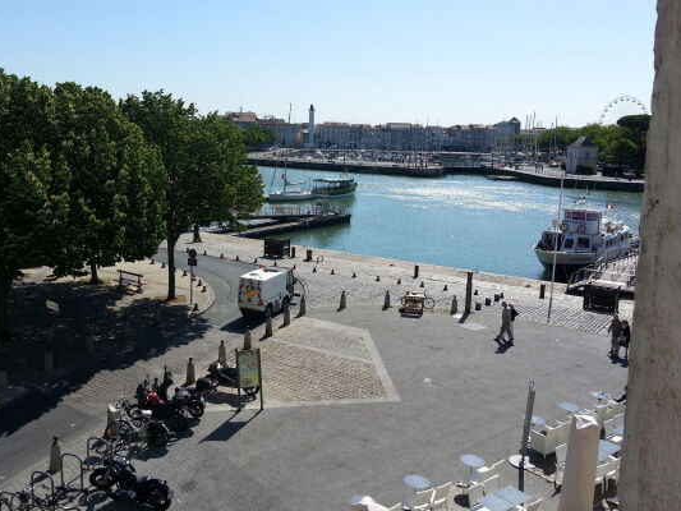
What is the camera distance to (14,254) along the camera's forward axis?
65.2ft

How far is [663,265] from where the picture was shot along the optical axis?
2792mm

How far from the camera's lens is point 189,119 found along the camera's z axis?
30.8 meters

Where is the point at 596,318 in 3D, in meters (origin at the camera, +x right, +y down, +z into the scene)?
(11.81, 2.93, 30.16)

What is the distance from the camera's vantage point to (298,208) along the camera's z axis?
7975 centimetres

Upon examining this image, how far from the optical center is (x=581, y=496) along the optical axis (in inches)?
428

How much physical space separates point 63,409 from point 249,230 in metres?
46.2

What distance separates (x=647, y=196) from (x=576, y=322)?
2810 cm

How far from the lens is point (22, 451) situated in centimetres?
1543

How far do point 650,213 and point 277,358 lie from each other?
66.7 ft

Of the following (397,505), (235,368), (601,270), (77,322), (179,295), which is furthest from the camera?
(601,270)

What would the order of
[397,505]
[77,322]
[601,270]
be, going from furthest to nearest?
[601,270] → [77,322] → [397,505]

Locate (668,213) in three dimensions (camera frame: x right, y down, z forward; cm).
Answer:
(137, -17, 274)

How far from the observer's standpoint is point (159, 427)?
15775 mm

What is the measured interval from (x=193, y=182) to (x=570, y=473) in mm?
21816

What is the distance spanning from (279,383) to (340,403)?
2.40 meters

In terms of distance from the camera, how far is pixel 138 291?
1219 inches

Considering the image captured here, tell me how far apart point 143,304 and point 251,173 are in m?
8.23

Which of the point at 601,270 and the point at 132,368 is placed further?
the point at 601,270

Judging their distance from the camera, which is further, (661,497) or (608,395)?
(608,395)

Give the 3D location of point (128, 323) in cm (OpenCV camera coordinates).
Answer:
(-806, 260, 2421)

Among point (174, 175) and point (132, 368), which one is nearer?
point (132, 368)

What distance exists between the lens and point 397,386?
66.4 ft
